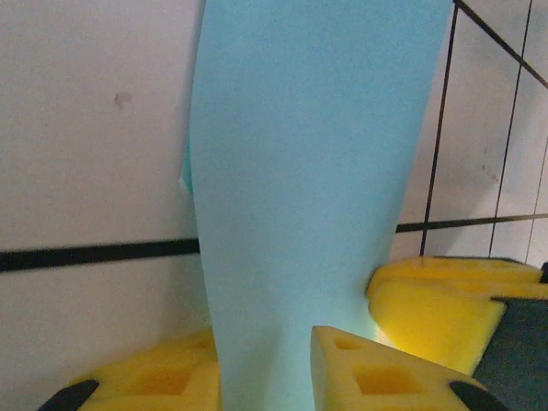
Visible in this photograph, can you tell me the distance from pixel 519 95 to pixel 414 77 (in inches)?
5.53

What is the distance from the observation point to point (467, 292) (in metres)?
0.11

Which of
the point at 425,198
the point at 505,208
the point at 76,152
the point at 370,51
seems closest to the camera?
the point at 76,152

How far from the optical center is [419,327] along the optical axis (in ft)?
0.38

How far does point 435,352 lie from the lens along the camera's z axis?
0.361ft

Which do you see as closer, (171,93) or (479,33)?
(171,93)

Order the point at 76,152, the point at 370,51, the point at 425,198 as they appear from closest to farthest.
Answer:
the point at 76,152 → the point at 370,51 → the point at 425,198

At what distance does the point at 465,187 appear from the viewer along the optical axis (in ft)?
0.64

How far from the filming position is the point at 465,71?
176 mm

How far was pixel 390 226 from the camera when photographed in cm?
14.7

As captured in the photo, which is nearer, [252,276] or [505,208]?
[252,276]

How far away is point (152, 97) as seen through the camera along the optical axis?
0.07 meters

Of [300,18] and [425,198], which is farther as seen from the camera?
[425,198]

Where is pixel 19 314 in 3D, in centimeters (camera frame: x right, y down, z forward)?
(-4.6, 2.0, 6.4)

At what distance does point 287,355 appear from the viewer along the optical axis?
11.5 cm

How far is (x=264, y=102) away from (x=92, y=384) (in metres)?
0.07

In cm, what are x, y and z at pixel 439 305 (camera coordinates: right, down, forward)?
(5.1, 3.1, 11.2)

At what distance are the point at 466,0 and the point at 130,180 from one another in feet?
0.57

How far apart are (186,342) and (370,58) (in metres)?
0.10

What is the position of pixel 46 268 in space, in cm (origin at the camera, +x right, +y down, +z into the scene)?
(-4.3, 1.2, 6.6)

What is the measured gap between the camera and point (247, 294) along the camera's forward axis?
99 mm

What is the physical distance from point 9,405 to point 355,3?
0.13 metres
